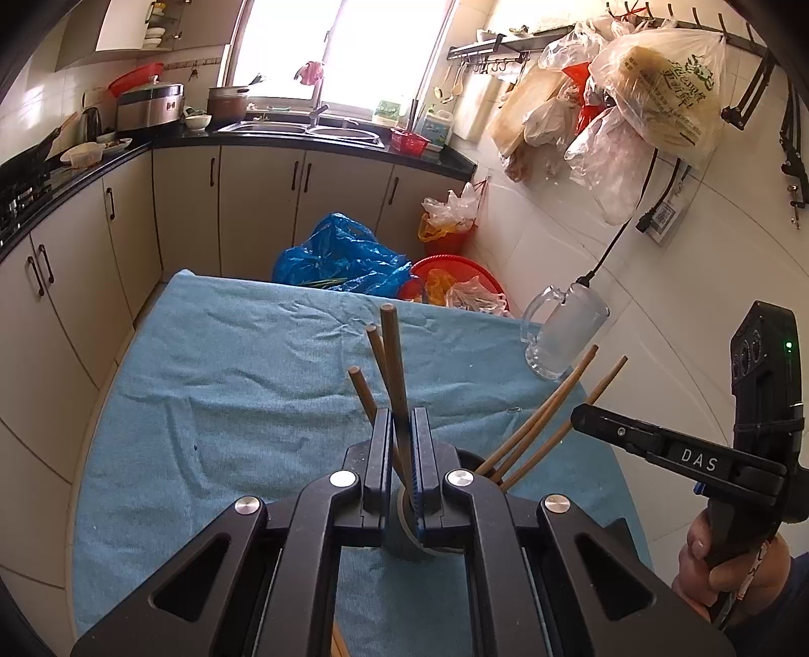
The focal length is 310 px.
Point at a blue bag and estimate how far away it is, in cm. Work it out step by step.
Pixel: (344, 261)
Opposite edges: (294, 246), (411, 262)
Size in pixels = sqrt((411 - 294)**2 + (262 - 246)**2) = 118 px
Real size ~ 28.5 cm
Depth = focal length * real size / size in pixels = 310 * 28.5 / 118 = 74.9 cm
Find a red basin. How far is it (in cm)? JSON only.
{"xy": [455, 273], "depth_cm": 92.5}
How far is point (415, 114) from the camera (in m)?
1.374
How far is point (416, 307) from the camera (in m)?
0.511
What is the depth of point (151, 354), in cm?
29.0
